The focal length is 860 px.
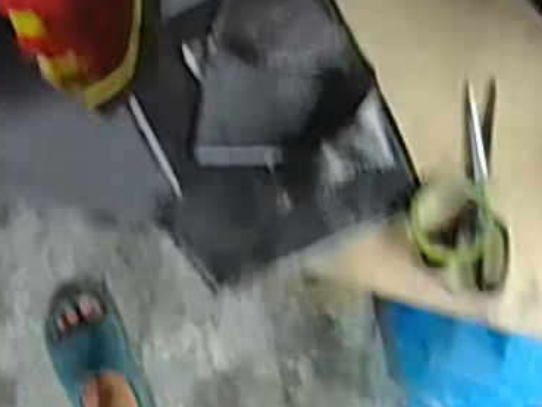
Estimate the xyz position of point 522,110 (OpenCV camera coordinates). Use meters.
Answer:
(0.282, -0.103, 0.957)

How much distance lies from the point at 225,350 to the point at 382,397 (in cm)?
25.5

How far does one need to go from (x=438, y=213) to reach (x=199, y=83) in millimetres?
297

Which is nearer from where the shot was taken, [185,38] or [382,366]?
[185,38]

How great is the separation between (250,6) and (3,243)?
59.5 cm

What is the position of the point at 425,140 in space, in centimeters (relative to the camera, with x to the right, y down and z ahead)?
(17.4, -7.0, 96.2)

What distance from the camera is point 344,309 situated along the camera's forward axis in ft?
4.32

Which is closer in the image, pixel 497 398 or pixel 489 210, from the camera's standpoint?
pixel 489 210

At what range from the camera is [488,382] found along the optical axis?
1186mm

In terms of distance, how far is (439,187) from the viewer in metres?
0.95

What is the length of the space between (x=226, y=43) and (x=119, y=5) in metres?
0.12

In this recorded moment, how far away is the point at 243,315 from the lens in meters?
1.31

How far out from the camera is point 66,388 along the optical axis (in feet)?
4.16

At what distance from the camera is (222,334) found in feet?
4.30

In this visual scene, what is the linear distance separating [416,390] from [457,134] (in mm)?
438

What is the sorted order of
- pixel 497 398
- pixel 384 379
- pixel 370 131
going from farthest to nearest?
pixel 384 379, pixel 497 398, pixel 370 131

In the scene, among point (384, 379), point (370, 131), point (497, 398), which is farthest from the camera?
point (384, 379)

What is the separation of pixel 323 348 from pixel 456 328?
9.61 inches

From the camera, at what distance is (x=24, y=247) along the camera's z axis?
4.275 ft

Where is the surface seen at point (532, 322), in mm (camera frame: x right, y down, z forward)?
(300, 136, 960)

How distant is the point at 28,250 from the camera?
1303 mm

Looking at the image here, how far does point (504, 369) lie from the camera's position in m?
1.17
